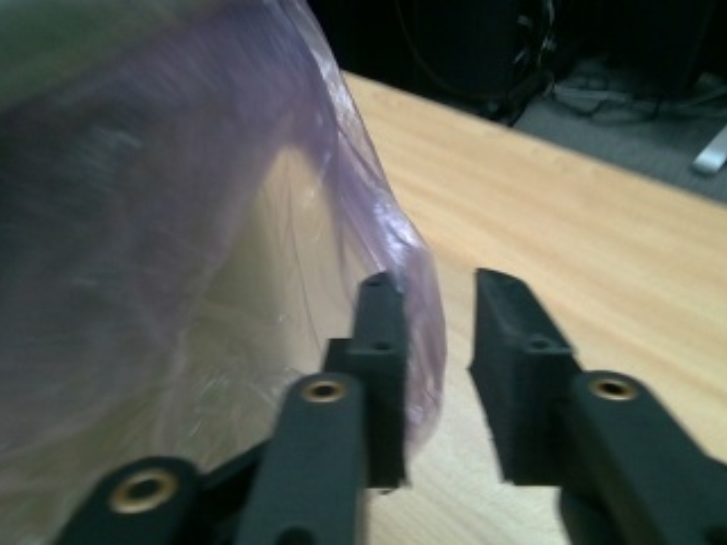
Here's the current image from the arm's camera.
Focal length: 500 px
<question>Looking at this photo, would you say the spot at (437,123) is nearer to the camera than the spot at (614,96)?</question>
<answer>yes</answer>
<question>Work out how far the spot at (609,98) is from the camera's viewpoint.</question>
<answer>165.4cm</answer>
<question>For this photo, is the spot at (539,73) or the spot at (396,128) closer to the camera?</question>
<answer>the spot at (396,128)</answer>
<question>Tell me the distance between the spot at (609,98) and the spot at (425,110).</question>
<answer>153.8cm</answer>
<question>Guess how far the spot at (425,110) is from the lens.</question>
<answer>42.7cm</answer>
<question>the spot at (464,378) further than 10cm from cam</question>
<answer>yes</answer>
